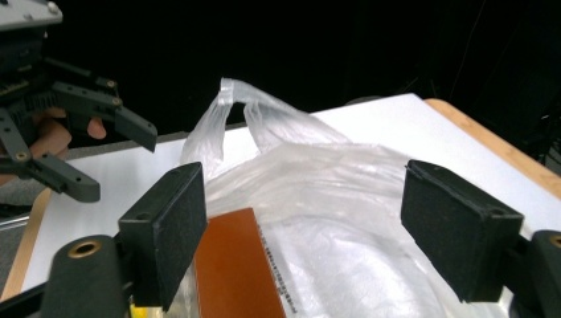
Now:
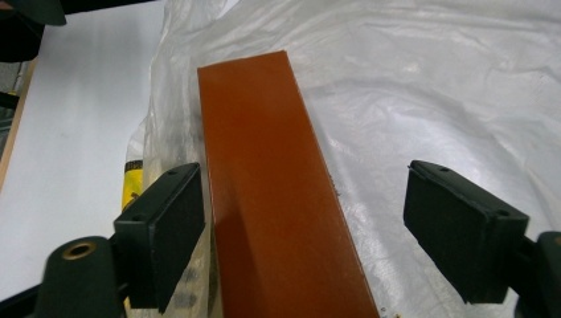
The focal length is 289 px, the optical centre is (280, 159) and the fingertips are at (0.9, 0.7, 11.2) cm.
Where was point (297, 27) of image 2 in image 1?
[260, 188]
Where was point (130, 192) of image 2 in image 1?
out of view
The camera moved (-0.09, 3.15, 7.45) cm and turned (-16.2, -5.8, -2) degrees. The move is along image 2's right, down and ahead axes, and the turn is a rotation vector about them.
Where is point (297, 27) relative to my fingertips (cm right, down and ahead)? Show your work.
In image 1: (260, 188)
Lens distortion: small
With the camera's turn undone = (260, 188) rotated by (16.2, 5.8, 2) degrees = (290, 105)
Parallax in y = 105 - 27 = 78 px
Pixels from centre = 105 - 159 = -54 px
Depth = (focal length · move down - pixels from centre · move ahead) / parallax = (289 · 3.15 - (-54) · 7.45) / 78 = (910.35 - (-402.3)) / 78 = 1312.65 / 78 = 16.8 cm
Right of the camera = (x - centre x) · depth / focal length = (297 - 280) · 16.8 / 289 = 1.0 cm
Down from the camera = (y - centre y) · depth / focal length = (27 - 159) · 16.8 / 289 = -7.7 cm
Offset = (right, down, depth) - fingertips = (1.0, -7.7, 16.8) - (0.9, 0.7, 11.2) = (0.1, -8.4, 5.6) cm
Between the fingers? no
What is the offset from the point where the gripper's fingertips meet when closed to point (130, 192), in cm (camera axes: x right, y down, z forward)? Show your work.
In image 1: out of view, so can't triangulate
Depth ≈ 14.8 cm
Right of the camera = (x - centre x) · depth / focal length = (130 - 280) · 14.8 / 289 = -7.7 cm
Down from the camera = (y - centre y) · depth / focal length = (192 - 159) · 14.8 / 289 = 1.7 cm
Offset = (right, down, depth) - fingertips = (-7.7, 1.7, 14.8) - (0.9, 0.7, 11.2) = (-8.6, 1.0, 3.6) cm
Between the fingers? no
